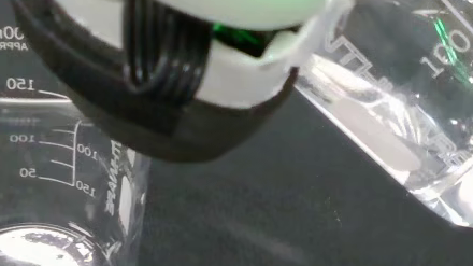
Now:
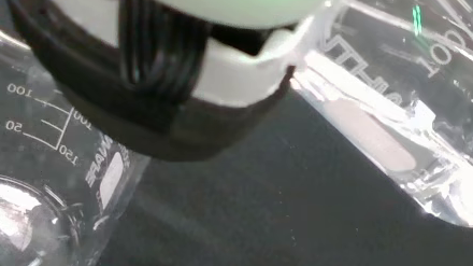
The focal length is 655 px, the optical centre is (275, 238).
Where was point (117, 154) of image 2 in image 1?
[124, 178]
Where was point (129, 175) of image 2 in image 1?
[135, 195]
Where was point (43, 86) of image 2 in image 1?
[44, 128]
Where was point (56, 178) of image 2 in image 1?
[77, 213]
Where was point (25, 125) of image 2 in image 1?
[38, 169]
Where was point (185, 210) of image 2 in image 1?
[218, 216]
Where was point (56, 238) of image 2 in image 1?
out of view
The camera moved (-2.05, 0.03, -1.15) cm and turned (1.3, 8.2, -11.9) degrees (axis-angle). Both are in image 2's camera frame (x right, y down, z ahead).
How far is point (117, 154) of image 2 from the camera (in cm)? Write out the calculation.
Match in image 1: (124, 178)
Lens distortion: small
With the camera's turn undone = (124, 178) rotated by (-1.3, -8.2, 11.9) degrees = (37, 150)
Disparity in x = 37 - 117 = -80 px
Pixels from centre = 37 - 275 = -238 px
Depth = (focal length × move right - pixels from centre × move ahead) / disparity = (655 × (-2.05) - (-238) × (-1.15)) / (-80) = (-1342.75 - 273.7) / (-80) = -1616.45 / (-80) = 20.2 cm
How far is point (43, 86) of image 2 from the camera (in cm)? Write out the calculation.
Match in image 1: (44, 128)
Lens distortion: small
With the camera's turn undone = (44, 128) rotated by (-1.3, -8.2, 11.9) degrees = (-37, 79)
Disparity in x = -37 - 43 = -80 px
Pixels from centre = -37 - 275 = -312 px
Depth = (focal length × move right - pixels from centre × move ahead) / disparity = (655 × (-2.05) - (-312) × (-1.15)) / (-80) = (-1342.75 - 358.8) / (-80) = -1701.55 / (-80) = 21.3 cm
